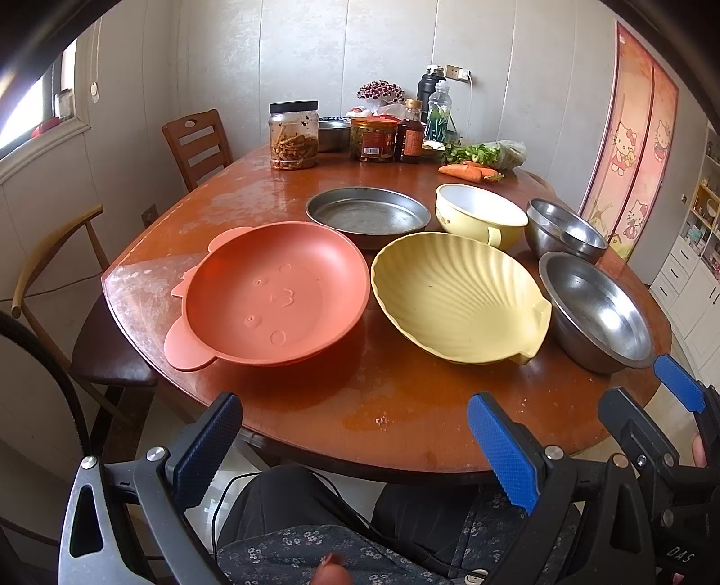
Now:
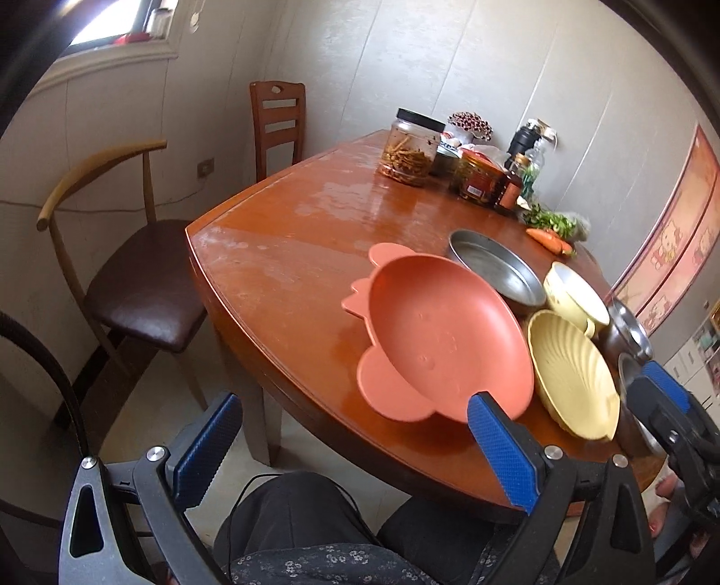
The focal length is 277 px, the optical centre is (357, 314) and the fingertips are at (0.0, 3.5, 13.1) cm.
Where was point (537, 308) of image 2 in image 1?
[407, 234]
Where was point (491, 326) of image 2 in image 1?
[332, 267]
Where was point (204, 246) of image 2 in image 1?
[110, 286]
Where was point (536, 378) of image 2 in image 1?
[377, 304]
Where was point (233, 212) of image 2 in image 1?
[134, 250]
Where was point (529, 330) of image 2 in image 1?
[380, 256]
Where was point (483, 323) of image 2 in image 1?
[324, 268]
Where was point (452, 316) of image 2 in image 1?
[292, 272]
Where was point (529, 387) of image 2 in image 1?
[357, 311]
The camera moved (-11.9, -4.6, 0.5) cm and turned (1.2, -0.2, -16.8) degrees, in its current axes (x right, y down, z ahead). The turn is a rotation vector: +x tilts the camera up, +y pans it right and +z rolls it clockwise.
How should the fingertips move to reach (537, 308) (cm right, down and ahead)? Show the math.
In image 1: (407, 234)
Lens distortion: too large to triangulate
Estimated depth ≈ 25.0 cm
Right of the camera ≈ 19.3 cm
Down from the camera ≈ -0.6 cm
From the fingertips = (right, down, depth) − fingertips = (19.3, -0.6, 25.0) − (0.0, 3.5, 13.1) = (19.3, -4.1, 11.9) cm
Would the fingertips close on that exact spot? no
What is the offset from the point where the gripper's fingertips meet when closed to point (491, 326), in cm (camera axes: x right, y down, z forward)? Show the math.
In image 1: (332, 267)
Lens distortion: too large to triangulate
Estimated depth ≈ 21.7 cm
Right of the camera ≈ 11.5 cm
Down from the camera ≈ 1.0 cm
From the fingertips = (right, down, depth) − fingertips = (11.5, 1.0, 21.7) − (0.0, 3.5, 13.1) = (11.5, -2.5, 8.6) cm
Would the fingertips close on that exact spot? no
